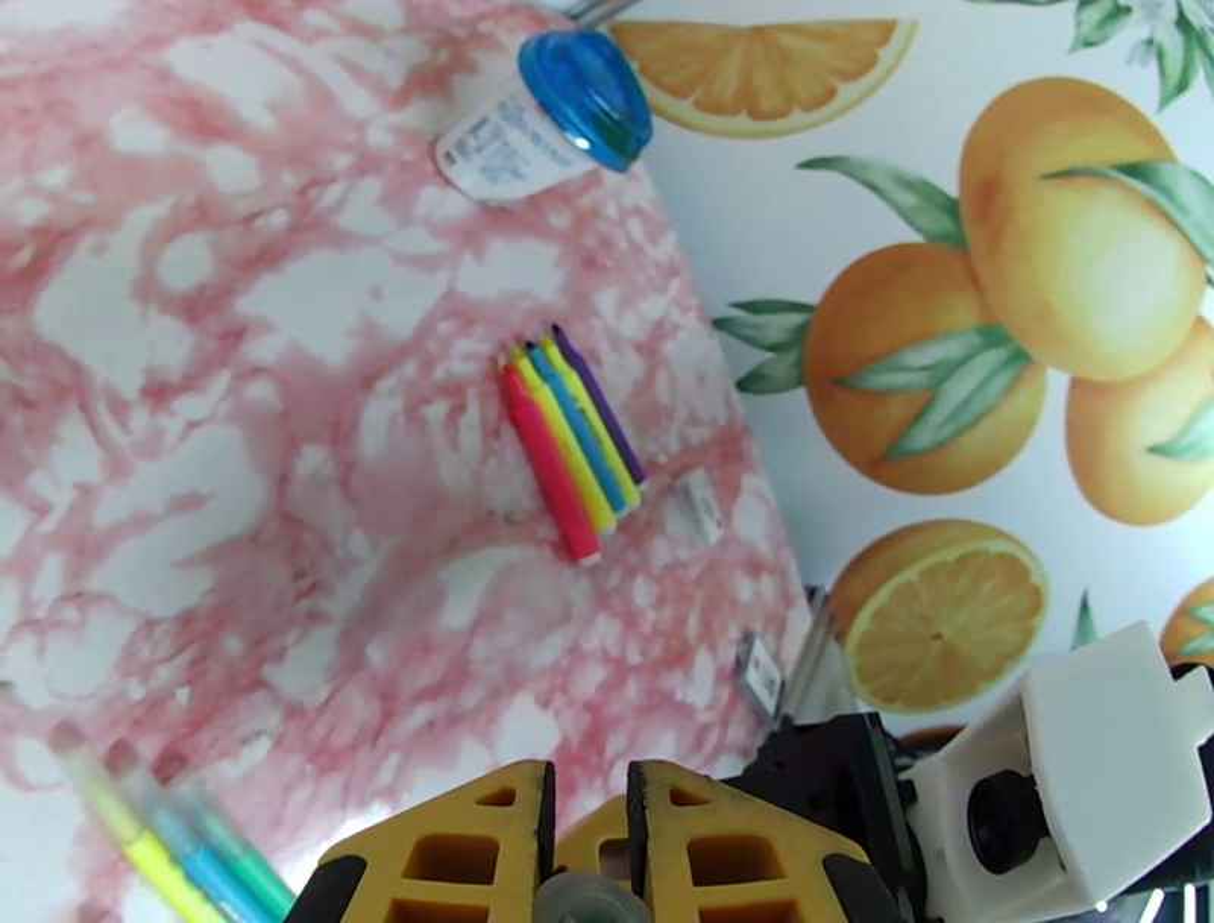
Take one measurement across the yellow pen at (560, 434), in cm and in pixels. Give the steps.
Actual span ≈ 11.9 cm
Endpoints: (519, 350), (609, 532)
Span in pixels = √((609 − 519)² + (532 − 350)²) = 203 px
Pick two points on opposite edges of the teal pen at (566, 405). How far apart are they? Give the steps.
Actual span ≈ 11.7 cm
Endpoints: (532, 341), (624, 511)
Span in pixels = √((624 − 532)² + (511 − 341)²) = 193 px
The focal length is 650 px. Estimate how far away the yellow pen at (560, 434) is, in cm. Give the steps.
Depth = focal length × actual span / span in pixels = 650 × 11.9 / 203 = 38.1 cm
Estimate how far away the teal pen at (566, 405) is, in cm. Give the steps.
Depth = focal length × actual span / span in pixels = 650 × 11.7 / 193 = 39.4 cm
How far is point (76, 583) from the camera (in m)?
0.159
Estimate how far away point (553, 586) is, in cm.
35.6
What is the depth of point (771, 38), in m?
0.522
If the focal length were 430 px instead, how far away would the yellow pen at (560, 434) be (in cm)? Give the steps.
Depth = focal length × actual span / span in pixels = 430 × 11.9 / 203 = 25.2 cm
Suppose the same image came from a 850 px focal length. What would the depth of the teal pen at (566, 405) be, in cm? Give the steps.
Depth = focal length × actual span / span in pixels = 850 × 11.7 / 193 = 51.5 cm
